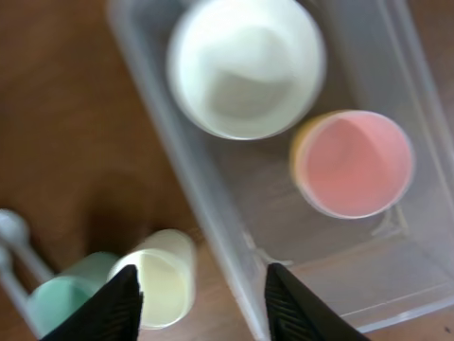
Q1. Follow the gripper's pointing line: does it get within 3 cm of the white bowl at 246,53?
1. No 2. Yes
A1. 1

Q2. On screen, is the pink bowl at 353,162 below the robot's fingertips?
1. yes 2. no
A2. 2

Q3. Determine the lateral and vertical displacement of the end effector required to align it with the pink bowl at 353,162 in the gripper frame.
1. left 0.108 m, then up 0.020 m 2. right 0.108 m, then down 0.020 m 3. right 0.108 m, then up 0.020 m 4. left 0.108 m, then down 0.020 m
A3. 2

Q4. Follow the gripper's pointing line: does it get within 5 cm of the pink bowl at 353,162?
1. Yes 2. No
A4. 2

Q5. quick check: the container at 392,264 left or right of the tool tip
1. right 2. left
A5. 1

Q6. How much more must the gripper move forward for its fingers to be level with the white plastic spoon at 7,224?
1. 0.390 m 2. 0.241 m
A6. 2

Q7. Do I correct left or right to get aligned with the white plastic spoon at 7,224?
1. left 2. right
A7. 1

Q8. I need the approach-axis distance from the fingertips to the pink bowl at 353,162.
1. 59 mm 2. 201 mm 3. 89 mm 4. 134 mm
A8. 4

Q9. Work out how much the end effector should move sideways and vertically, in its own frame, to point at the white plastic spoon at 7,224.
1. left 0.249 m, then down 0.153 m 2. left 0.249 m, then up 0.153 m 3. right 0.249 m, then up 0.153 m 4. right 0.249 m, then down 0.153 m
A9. 1

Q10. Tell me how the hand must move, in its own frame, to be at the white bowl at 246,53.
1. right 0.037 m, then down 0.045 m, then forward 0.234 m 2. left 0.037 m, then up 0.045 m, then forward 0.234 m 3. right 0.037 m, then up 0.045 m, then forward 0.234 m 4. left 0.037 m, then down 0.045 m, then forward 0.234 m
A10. 3

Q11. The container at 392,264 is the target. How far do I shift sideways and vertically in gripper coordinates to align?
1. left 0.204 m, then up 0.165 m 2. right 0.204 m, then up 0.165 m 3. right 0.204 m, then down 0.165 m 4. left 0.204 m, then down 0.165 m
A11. 3

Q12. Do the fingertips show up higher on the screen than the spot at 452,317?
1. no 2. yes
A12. 2

